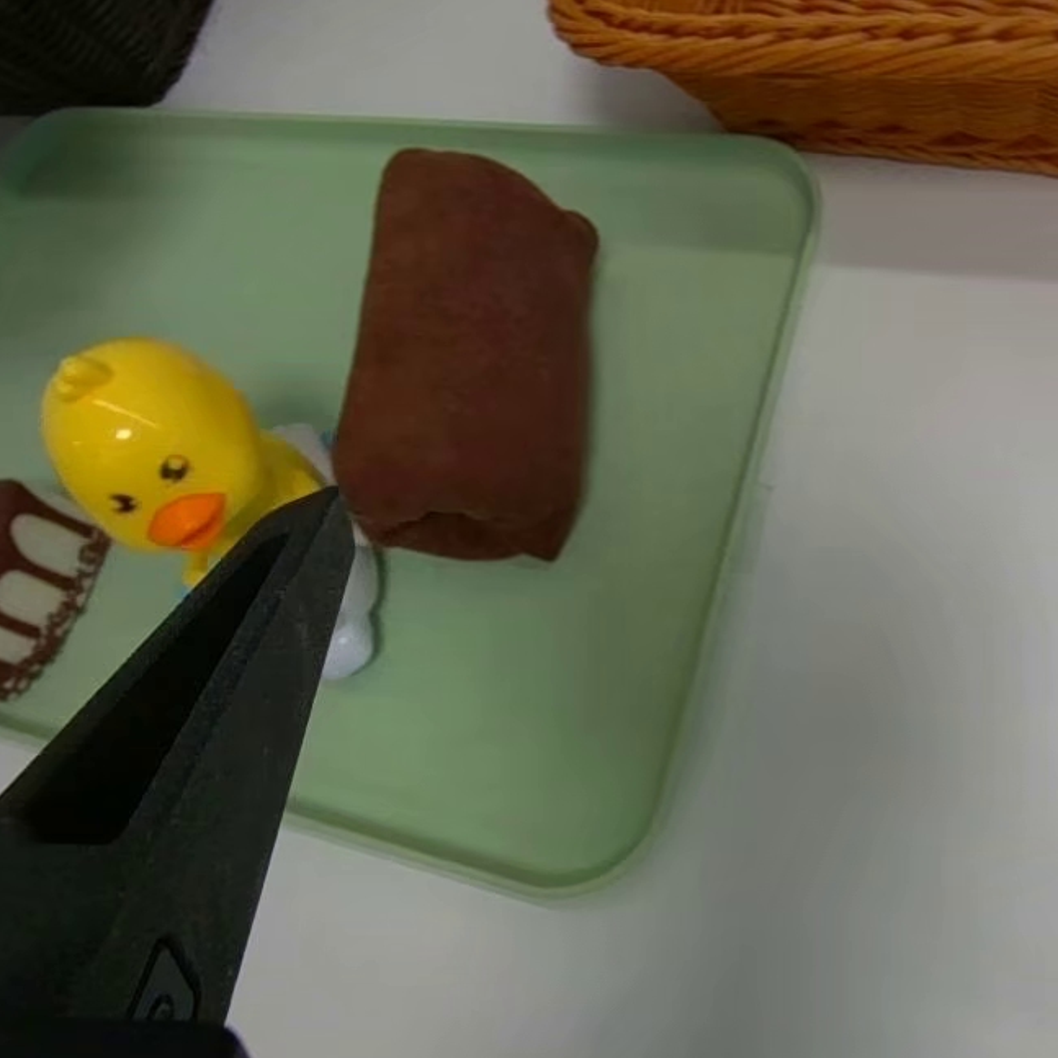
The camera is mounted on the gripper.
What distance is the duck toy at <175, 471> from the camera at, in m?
0.273 meters.
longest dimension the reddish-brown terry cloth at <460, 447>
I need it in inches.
4.8 inches.
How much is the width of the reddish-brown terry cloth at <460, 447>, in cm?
7.2 centimeters.
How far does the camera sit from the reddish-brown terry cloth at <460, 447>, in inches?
12.0 inches.
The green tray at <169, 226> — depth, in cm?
45.1 centimeters.
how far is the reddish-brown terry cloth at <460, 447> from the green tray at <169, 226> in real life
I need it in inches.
9.4 inches.
